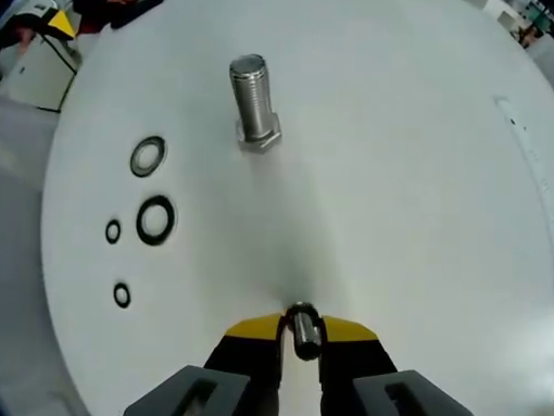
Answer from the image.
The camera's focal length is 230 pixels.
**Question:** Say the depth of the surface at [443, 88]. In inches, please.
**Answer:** 6.7 inches

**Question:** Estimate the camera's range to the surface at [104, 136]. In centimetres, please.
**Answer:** 17.0 centimetres

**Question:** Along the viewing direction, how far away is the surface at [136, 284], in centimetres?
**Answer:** 13.5 centimetres

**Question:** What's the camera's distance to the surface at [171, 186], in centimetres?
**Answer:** 15.1 centimetres

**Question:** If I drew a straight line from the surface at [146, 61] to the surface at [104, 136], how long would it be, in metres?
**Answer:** 0.105 metres

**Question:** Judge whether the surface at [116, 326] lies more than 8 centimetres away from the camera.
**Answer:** yes

